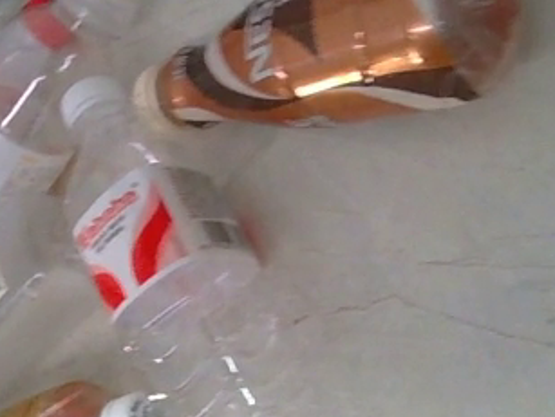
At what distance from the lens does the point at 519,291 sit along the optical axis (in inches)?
10.30

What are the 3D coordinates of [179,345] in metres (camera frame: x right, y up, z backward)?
(-0.037, -0.053, -0.267)

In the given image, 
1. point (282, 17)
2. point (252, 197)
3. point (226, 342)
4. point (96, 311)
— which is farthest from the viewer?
point (96, 311)

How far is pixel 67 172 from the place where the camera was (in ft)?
1.11

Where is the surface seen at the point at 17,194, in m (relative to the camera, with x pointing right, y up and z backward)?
(-0.131, 0.008, -0.345)

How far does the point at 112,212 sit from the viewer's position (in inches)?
11.42

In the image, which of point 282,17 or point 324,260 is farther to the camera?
point 324,260

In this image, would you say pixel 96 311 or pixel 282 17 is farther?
pixel 96 311

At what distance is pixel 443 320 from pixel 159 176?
123 millimetres

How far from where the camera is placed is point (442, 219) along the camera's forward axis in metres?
0.28

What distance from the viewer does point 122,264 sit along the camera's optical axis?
0.931 feet

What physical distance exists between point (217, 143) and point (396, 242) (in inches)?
4.03

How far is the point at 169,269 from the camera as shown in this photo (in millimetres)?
272

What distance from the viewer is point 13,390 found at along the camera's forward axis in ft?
1.35

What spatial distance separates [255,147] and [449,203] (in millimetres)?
93

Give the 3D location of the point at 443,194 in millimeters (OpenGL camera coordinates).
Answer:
(61, 5, -281)

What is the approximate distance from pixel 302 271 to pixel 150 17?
164mm

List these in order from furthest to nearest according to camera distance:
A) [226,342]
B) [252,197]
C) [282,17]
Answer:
[252,197], [226,342], [282,17]

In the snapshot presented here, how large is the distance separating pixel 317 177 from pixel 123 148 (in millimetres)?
92

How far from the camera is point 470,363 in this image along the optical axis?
0.27 m

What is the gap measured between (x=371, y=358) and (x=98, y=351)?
6.32 inches

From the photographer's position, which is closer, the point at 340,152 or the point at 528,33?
the point at 528,33

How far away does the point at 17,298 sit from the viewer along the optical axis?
334mm
